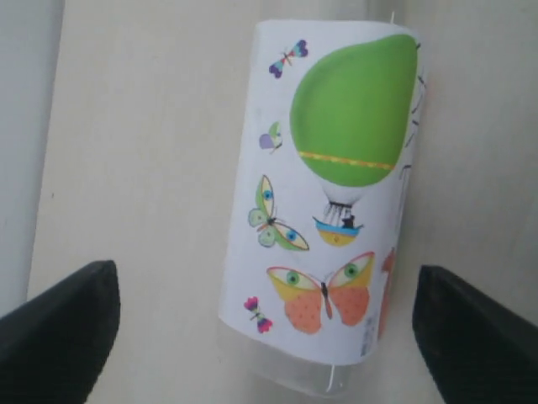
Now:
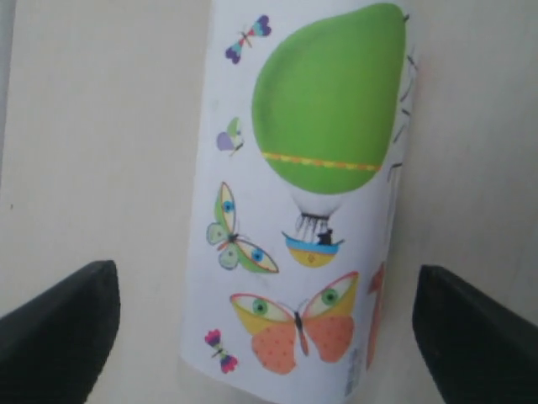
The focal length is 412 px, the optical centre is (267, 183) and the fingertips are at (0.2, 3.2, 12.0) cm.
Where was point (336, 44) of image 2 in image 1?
[362, 65]
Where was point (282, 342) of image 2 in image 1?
[311, 307]
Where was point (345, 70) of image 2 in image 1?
[368, 86]
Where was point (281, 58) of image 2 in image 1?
[316, 75]
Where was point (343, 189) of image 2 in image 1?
[364, 183]
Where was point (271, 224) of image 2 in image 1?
[304, 210]
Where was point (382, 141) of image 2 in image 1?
[396, 145]
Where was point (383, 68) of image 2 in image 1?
[399, 86]
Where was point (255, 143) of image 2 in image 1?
[293, 143]
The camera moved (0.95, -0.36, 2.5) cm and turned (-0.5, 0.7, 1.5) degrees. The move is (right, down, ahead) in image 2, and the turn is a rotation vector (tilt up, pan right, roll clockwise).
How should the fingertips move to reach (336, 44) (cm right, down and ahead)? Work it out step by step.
In image 1: (362, 65)
Lens distortion: small
Corrected for the turn = (362, 65) rotated by (0.5, -0.7, -1.5) degrees = (354, 59)
Disparity in x = 354 - 336 = 18 px
Pixels from centre = 354 - 267 = 87 px
Depth = (focal length * move right - pixels from centre * move ahead) / disparity = (412 * 0.95 - 87 * 2.5) / 18 = (391.4 - 217.5) / 18 = 173.9 / 18 = 9.7 cm
Right of the camera = (x - centre x) * depth / focal length = (336 - 267) * 9.7 / 412 = 1.6 cm
Down from the camera = (y - centre y) * depth / focal length = (44 - 183) * 9.7 / 412 = -3.3 cm
Offset = (right, down, depth) - fingertips = (1.6, -3.3, 9.7) - (0.2, 3.2, 12.0) = (1.4, -6.5, -2.3) cm
Is that point where the fingertips would close? no
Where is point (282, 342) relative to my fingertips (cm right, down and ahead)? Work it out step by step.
In image 1: (311, 307)
Lens distortion: small
Corrected for the turn = (311, 307) rotated by (0.5, -0.7, -1.5) degrees = (309, 302)
Disparity in y = 302 - 342 = -40 px
Pixels from centre = 302 - 183 = 119 px
Depth = (focal length * move down - pixels from centre * move ahead) / disparity = (412 * (-0.36) - 119 * 2.5) / (-40) = (-148.32 - 297.5) / (-40) = -445.82 / (-40) = 11.1 cm
Right of the camera = (x - centre x) * depth / focal length = (282 - 267) * 11.1 / 412 = 0.4 cm
Down from the camera = (y - centre y) * depth / focal length = (342 - 183) * 11.1 / 412 = 4.3 cm
Offset = (right, down, depth) - fingertips = (0.4, 4.3, 11.1) - (0.2, 3.2, 12.0) = (0.2, 1.1, -0.9) cm
Is that point where the fingertips would close? yes
